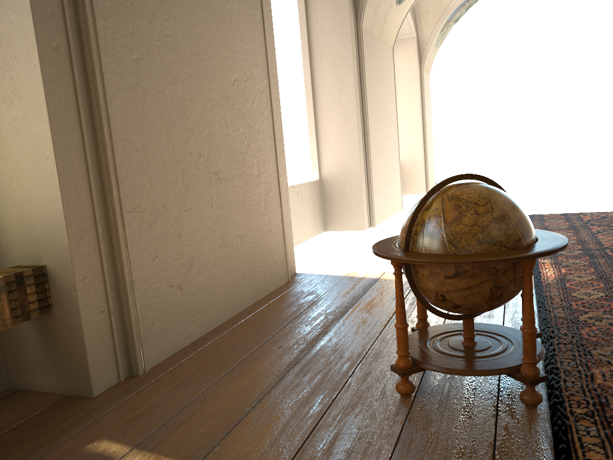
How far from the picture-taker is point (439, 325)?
4210 millimetres

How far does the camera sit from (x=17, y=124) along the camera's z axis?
3.81 meters

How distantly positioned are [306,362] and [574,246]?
521 cm

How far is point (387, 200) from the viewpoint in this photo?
41.8 feet

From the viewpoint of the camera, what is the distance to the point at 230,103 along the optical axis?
19.3 ft

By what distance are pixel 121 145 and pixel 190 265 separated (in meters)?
1.35

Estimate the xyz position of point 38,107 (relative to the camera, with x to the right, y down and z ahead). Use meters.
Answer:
(-1.88, -0.93, 3.71)

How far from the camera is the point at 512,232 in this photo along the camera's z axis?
10.7 feet

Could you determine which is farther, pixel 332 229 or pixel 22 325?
pixel 332 229

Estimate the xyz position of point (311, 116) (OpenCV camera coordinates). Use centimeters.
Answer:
(11, -260, 1111)

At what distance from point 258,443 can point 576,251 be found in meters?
5.93

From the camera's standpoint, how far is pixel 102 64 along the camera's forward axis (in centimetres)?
404

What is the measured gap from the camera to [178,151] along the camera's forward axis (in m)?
4.95

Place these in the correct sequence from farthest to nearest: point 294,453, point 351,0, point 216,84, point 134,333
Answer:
point 351,0 > point 216,84 > point 134,333 > point 294,453

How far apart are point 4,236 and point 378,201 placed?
8.82m

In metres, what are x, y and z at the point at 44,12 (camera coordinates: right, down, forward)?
(-1.82, -1.58, 3.68)

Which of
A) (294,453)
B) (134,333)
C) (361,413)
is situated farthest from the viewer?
(134,333)

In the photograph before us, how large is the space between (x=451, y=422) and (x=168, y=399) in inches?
78.2

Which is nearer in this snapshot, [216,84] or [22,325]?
[22,325]

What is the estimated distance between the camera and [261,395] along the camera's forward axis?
3788 millimetres

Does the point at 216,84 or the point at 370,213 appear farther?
the point at 370,213

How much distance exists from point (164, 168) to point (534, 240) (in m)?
3.11

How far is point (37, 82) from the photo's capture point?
367cm
